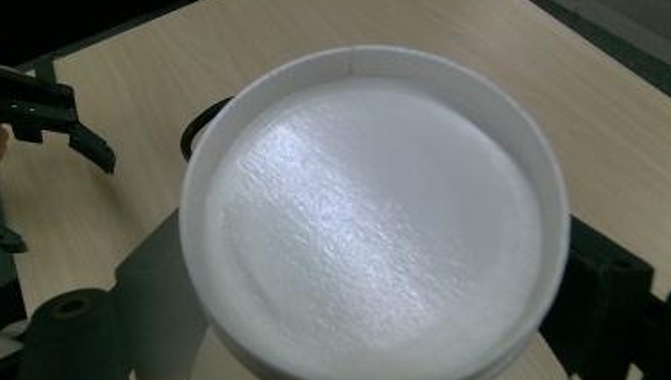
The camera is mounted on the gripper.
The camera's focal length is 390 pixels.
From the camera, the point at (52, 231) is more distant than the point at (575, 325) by 263 mm.
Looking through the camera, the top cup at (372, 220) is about 74 mm away.
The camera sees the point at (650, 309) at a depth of 68 mm.
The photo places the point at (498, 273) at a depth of 68 mm.
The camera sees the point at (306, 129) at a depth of 84 mm.
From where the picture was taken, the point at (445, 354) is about 61 mm away.
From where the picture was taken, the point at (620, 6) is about 1385 mm away.
